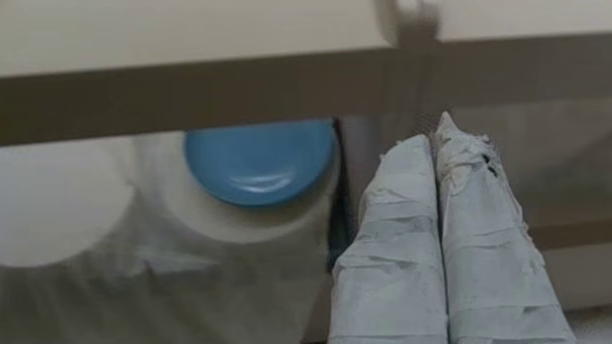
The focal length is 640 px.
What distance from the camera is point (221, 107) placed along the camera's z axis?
1.645 ft

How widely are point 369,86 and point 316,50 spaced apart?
6.1cm

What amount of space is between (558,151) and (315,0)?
498 mm

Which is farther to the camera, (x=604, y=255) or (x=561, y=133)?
(x=604, y=255)

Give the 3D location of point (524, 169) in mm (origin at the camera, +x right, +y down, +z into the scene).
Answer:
(301, -3, 854)

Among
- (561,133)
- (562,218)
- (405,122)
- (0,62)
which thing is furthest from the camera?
(562,218)

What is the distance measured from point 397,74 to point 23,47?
255 millimetres

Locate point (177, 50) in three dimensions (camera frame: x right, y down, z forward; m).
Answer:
(-0.084, -0.081, 0.447)

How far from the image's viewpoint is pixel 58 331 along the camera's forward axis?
88.5 centimetres

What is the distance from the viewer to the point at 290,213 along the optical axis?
0.84m

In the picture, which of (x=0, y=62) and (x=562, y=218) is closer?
(x=0, y=62)

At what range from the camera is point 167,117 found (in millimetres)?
505

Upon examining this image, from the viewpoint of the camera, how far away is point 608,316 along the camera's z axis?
1.26m

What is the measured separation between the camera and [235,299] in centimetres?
90.2

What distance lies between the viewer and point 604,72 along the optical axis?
496 millimetres

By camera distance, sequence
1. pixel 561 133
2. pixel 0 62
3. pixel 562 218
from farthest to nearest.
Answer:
pixel 562 218 > pixel 561 133 > pixel 0 62

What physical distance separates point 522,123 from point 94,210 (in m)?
0.55

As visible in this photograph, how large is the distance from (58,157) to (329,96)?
523 millimetres

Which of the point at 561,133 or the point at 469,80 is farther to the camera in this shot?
the point at 561,133

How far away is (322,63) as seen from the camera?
0.46 m

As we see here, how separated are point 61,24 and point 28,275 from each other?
471 millimetres

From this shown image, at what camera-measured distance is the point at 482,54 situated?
1.528 feet

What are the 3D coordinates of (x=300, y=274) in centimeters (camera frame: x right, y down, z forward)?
(-0.5, 14.0, 87.3)
